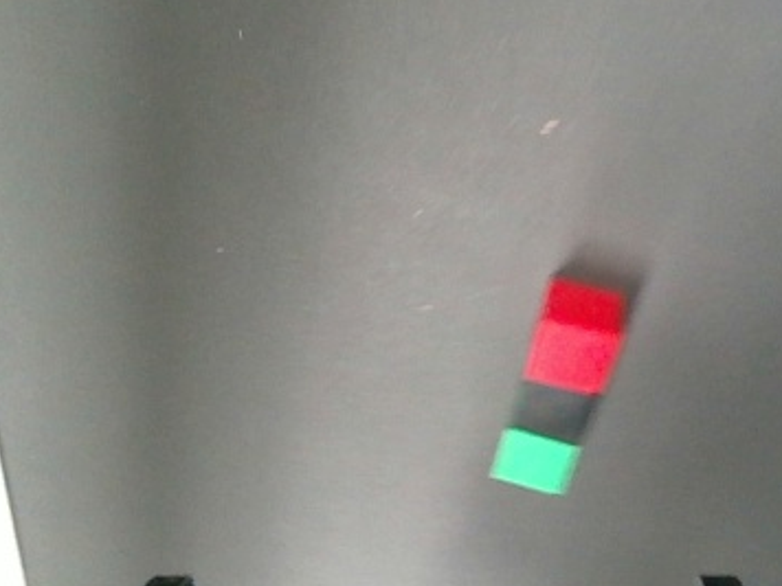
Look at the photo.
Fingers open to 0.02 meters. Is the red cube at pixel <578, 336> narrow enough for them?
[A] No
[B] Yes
A
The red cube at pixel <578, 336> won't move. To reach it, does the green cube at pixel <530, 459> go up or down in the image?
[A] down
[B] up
B
